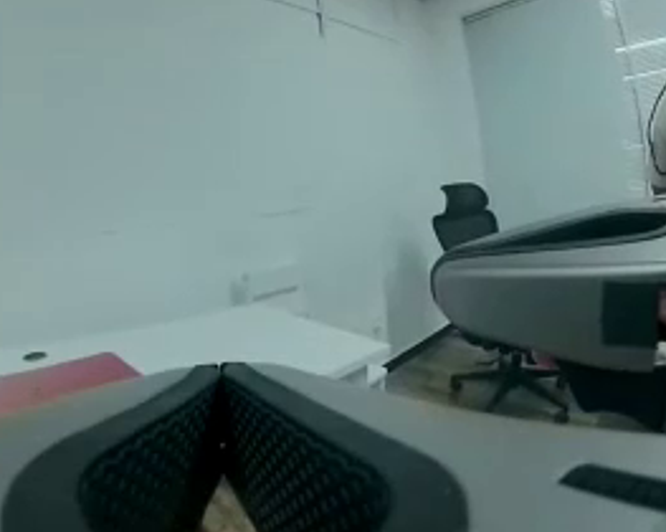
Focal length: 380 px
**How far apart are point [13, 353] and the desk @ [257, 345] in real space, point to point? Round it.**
My estimate is 0.7 meters.

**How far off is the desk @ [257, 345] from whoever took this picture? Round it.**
1.0 meters from the camera.

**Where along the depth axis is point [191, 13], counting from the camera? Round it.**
Roughly 1.2 meters.

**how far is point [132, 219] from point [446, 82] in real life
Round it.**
Straight line: 2.5 meters.

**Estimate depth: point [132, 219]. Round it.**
1.2 meters from the camera.

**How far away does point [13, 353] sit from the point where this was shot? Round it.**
Point [13, 353] sits about 0.8 meters away.

